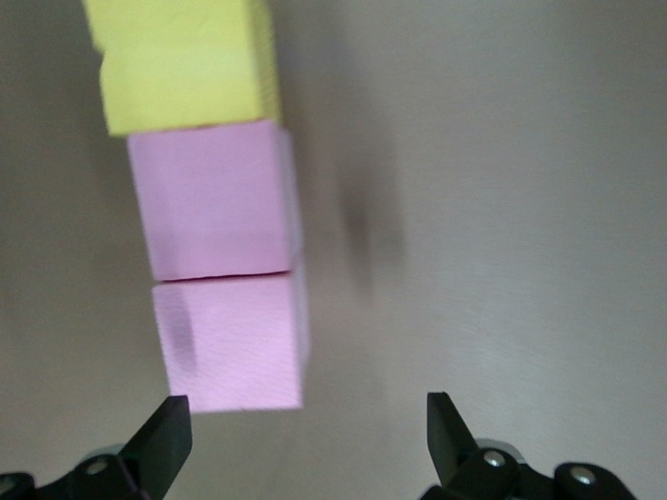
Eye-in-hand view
Prompt: Sideways, where's the pink block @ x=216, y=186 compared to the fingertips? I need it in metres.
Response: left by 0.037 m

Prompt: I need the approach-axis distance from the fingertips to the pink block @ x=216, y=186. I need it in metres.
Response: roughly 0.009 m

Prompt: how much sideways and how much vertical for the gripper to target the yellow block @ x=189, y=63
I need it in metres.
Response: left by 0.045 m and up by 0.132 m

Prompt: Check the wrist cam and decide if the hand goes up or down to aim at the pink block @ x=216, y=186.
Response: up

